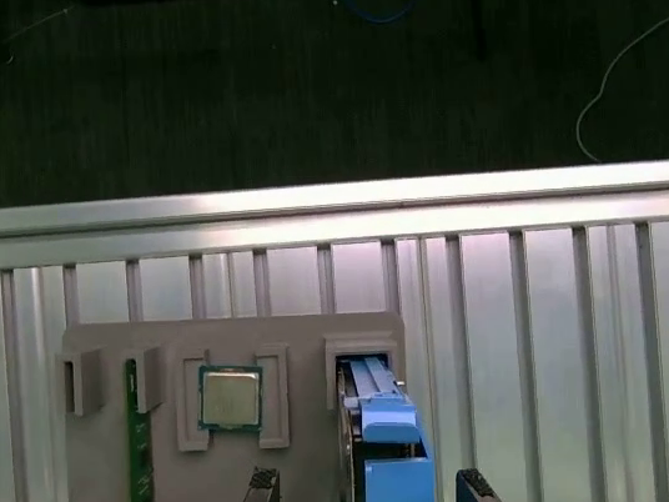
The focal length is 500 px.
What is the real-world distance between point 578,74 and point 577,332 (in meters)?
1.042

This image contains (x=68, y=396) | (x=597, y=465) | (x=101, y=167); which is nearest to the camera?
(x=68, y=396)

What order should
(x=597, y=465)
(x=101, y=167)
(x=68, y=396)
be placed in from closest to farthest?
(x=68, y=396) < (x=597, y=465) < (x=101, y=167)

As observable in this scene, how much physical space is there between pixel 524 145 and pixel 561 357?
929 mm

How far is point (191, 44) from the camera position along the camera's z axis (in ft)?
3.745

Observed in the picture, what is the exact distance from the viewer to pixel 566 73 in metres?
1.143

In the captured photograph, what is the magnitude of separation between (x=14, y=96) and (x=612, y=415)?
1319 mm

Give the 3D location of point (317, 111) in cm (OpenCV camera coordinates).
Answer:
(-3.8, -31.3, 113.1)

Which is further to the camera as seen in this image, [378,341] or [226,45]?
[226,45]

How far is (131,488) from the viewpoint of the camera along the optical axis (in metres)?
0.267

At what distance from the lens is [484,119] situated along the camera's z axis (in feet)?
3.712

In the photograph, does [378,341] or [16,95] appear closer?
[378,341]

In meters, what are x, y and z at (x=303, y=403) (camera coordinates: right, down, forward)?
(-0.018, 0.091, 0.291)

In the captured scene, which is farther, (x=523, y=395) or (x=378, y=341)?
(x=523, y=395)

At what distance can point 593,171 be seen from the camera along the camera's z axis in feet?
1.005

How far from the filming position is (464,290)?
0.303 meters

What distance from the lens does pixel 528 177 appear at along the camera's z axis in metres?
0.307

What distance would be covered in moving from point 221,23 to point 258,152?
0.311m

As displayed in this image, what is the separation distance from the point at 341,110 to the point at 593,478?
3.158ft

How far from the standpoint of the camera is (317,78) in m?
1.136

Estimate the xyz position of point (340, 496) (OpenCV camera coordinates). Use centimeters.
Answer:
(0.3, 14.3, 28.0)

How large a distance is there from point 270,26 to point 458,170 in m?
0.539

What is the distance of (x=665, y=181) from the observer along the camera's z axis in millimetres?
306
